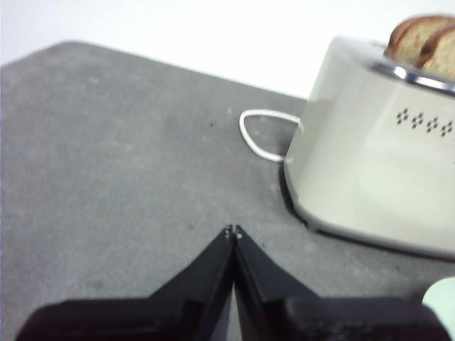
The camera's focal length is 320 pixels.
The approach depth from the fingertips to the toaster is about 159 mm.
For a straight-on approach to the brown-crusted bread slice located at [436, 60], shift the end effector 201 mm right and 63 mm up.
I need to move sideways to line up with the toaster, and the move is 123 mm right.
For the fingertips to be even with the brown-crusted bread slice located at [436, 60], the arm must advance 222 mm.
